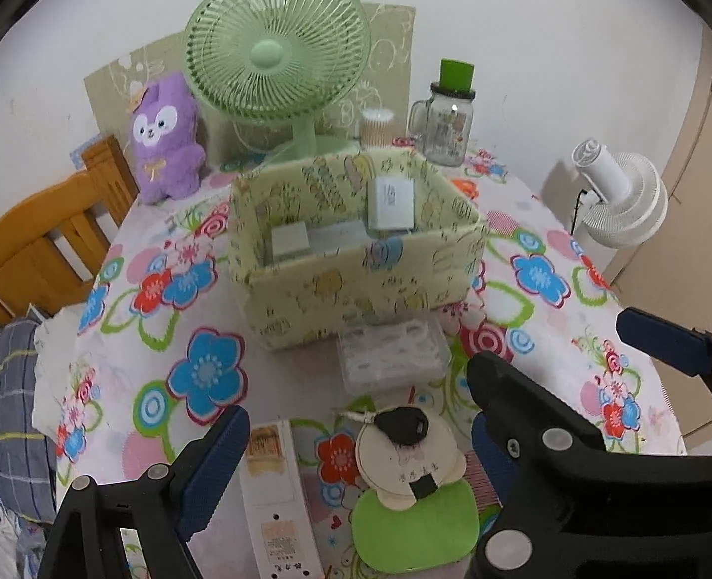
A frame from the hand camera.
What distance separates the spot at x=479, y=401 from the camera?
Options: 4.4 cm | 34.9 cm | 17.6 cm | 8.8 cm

8.8 cm

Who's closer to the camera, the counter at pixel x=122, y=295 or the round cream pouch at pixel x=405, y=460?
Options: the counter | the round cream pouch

the round cream pouch

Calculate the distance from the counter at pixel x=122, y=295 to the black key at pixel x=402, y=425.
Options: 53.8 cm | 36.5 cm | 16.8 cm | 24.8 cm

36.5 cm

